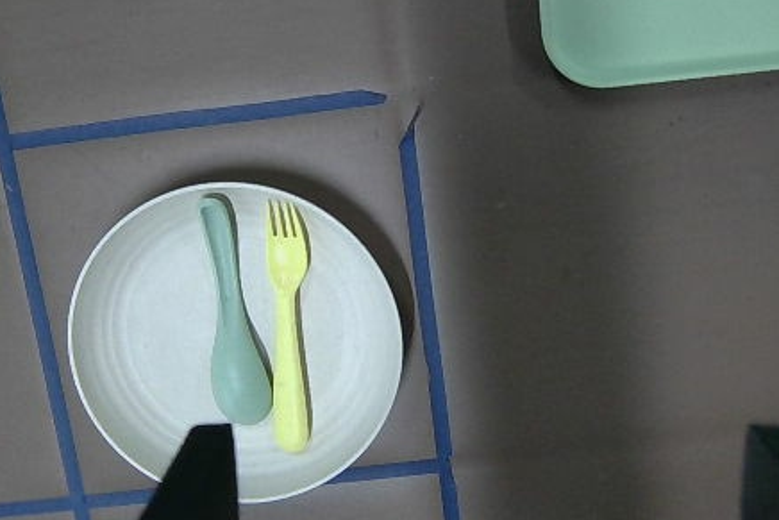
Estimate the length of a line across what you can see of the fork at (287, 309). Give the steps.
Physical size ≈ 15.7 cm
Endpoints: (287, 202), (289, 451)
Size in the image = √((289 − 287)² + (451 − 202)²) = 249 px
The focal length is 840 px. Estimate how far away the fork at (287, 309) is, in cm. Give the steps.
Distance = focal length × physical size / size in the image = 840 × 15.7 / 249 = 53.0 cm
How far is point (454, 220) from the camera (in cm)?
50.6
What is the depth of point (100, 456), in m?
0.544
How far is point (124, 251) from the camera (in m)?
0.504
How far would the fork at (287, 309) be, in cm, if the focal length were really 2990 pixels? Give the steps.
Distance = focal length × physical size / size in the image = 2990 × 15.7 / 249 = 188.5 cm
